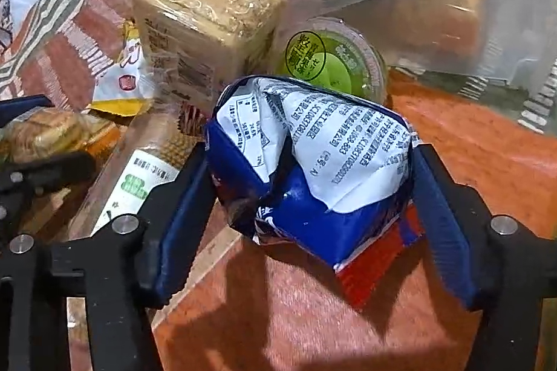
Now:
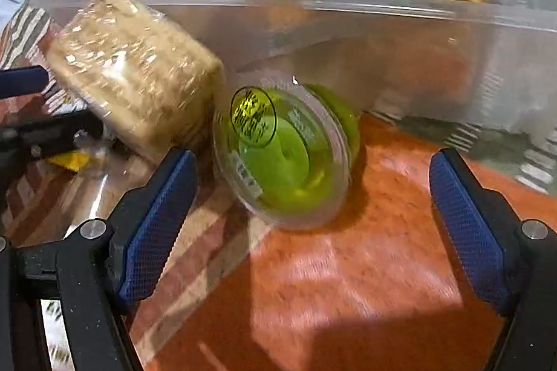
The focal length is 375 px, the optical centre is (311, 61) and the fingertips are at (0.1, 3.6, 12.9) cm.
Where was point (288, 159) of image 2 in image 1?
[334, 87]
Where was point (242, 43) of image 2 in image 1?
out of view
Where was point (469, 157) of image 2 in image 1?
[478, 103]
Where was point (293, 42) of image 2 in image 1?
out of view
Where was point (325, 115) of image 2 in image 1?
[366, 47]
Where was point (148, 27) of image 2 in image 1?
out of view
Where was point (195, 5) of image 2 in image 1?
out of view
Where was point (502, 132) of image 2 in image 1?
[504, 88]
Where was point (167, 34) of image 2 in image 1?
out of view
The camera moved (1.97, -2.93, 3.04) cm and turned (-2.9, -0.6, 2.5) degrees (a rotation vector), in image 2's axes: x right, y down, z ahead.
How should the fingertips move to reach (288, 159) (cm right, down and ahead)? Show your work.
Match in image 1: (334, 87)
Lens distortion: small
With the camera's turn undone = (334, 87) rotated by (2.9, 0.6, -2.5) degrees = (339, 67)
Shift in y = 67 − 159 = -92 px
Pixels from centre = 67 − 61 = 6 px
Depth = (focal length × move down − pixels from centre × move ahead) / shift = (375 × (-2.93) − 6 × 3.04) / (-92) = (-1098.75 − 18.24) / (-92) = -1116.99 / (-92) = 12.1 cm
Right of the camera = (x − centre x) × depth / focal length = (288 − 311) × 12.1 / 375 = -0.7 cm
Down from the camera = (y − centre y) × depth / focal length = (159 − 61) × 12.1 / 375 = 3.2 cm
From the fingertips = (right, down, depth) − fingertips = (-0.7, 3.2, 12.1) − (0.1, 3.6, 12.9) = (-0.8, -0.4, -0.8) cm
If I closed now, would that point be between the fingertips? yes
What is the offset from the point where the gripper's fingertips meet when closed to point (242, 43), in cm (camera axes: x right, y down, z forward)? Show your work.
Match in image 1: out of view, so can't triangulate
Estimated depth ≈ 13.1 cm
Right of the camera = (x − centre x) × depth / focal length = (242 − 311) × 13.1 / 375 = -2.4 cm
Down from the camera = (y − centre y) × depth / focal length = (43 − 61) × 13.1 / 375 = -0.6 cm
From the fingertips = (right, down, depth) − fingertips = (-2.4, -0.6, 13.1) − (0.1, 3.6, 12.9) = (-2.5, -4.2, 0.2) cm
If I closed now, would that point be between the fingertips? no
